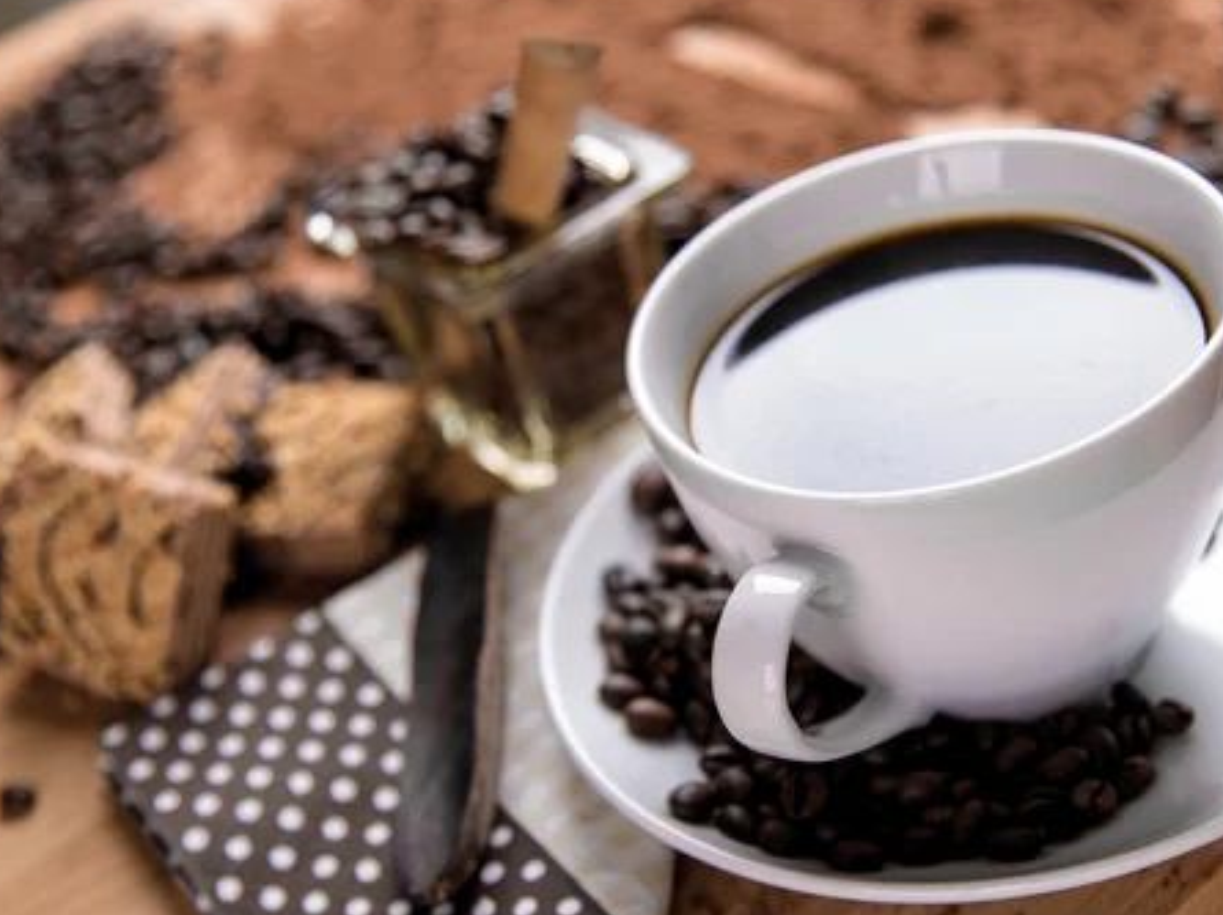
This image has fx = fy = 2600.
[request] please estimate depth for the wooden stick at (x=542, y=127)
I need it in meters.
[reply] 0.504 m
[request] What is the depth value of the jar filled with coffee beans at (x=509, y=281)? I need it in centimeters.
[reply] 52.6 cm
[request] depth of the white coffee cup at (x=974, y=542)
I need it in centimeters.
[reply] 39.7 cm
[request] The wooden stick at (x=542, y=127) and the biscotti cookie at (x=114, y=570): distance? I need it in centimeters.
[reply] 12.1 cm
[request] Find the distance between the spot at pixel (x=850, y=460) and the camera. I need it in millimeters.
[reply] 423 mm
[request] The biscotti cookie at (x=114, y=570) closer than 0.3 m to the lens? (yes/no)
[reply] no
